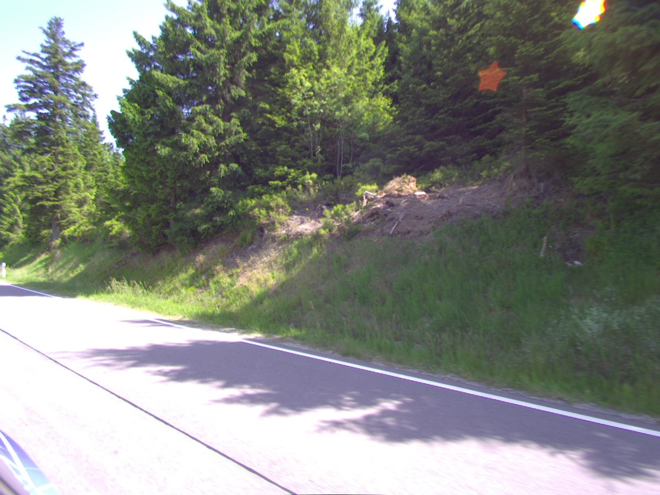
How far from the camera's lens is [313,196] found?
1521cm

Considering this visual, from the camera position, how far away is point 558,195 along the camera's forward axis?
907 cm

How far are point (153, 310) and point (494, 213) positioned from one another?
9770mm

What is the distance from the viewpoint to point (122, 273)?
65.6 ft

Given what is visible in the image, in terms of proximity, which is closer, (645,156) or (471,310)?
(645,156)

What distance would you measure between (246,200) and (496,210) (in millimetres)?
9865

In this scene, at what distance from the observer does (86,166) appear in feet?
152

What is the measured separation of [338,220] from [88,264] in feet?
60.3

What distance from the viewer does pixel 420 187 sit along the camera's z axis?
12422 mm

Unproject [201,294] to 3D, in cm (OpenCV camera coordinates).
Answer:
(-428, 152, 1379)

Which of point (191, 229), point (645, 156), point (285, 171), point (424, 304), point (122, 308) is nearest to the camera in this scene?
point (645, 156)

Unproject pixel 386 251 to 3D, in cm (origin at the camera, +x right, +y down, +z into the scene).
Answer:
(141, 10, 1028)

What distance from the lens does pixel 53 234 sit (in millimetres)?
40865

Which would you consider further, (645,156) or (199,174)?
(199,174)

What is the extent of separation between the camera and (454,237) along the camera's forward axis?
366 inches

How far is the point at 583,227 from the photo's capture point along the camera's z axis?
8066 mm

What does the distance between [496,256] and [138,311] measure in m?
9.97

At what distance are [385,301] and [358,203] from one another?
524cm

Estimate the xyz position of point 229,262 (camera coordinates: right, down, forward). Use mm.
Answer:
(-3526, 496, 14598)

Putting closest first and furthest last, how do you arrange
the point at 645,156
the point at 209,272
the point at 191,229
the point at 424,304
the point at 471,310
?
the point at 645,156 < the point at 471,310 < the point at 424,304 < the point at 209,272 < the point at 191,229

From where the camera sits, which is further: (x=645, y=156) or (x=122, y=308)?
(x=122, y=308)

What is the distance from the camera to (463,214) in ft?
32.0

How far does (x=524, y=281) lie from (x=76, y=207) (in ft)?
135
